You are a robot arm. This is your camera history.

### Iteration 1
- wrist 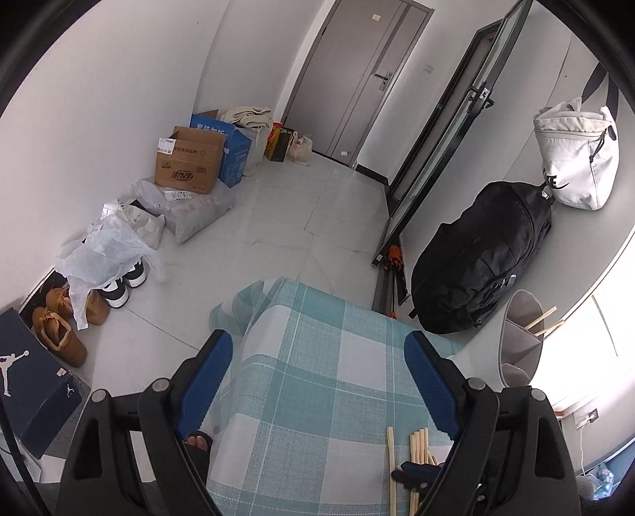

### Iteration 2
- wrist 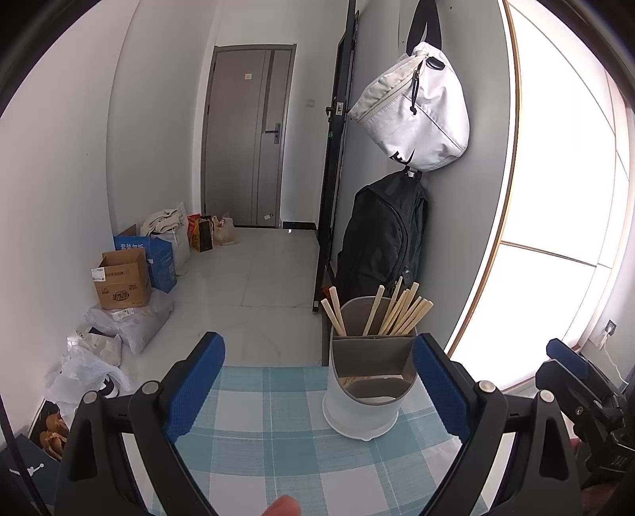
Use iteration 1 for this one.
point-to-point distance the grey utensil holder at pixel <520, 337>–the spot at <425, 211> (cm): 106.9
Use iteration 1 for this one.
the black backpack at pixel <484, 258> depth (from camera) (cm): 44.6
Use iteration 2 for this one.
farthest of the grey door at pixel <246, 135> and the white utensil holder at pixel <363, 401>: grey door
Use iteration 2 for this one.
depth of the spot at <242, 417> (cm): 29.9
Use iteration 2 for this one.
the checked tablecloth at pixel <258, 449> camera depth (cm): 25.6
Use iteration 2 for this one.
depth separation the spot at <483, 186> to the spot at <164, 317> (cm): 67.0
